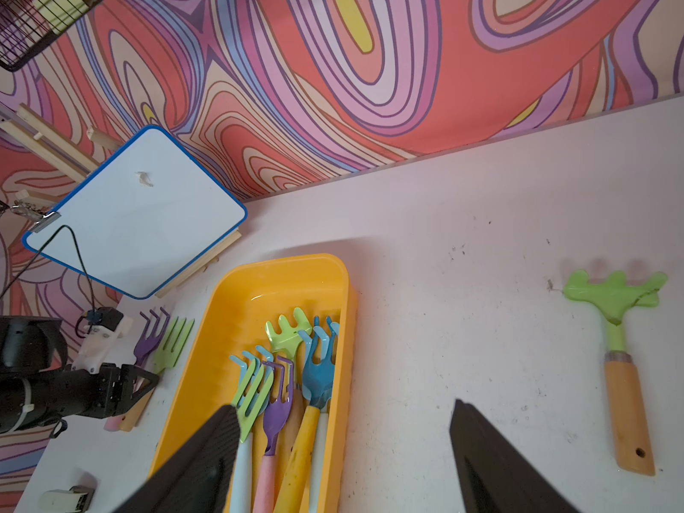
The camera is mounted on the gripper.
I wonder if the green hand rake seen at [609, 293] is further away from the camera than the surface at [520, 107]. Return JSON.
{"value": false}
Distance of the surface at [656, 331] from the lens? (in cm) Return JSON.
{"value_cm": 27.1}
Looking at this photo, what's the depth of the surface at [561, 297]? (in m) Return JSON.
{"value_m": 0.319}
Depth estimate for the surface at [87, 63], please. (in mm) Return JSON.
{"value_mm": 523}
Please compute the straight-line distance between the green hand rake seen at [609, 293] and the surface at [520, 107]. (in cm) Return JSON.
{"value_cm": 28.9}
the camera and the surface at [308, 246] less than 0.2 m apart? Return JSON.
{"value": false}
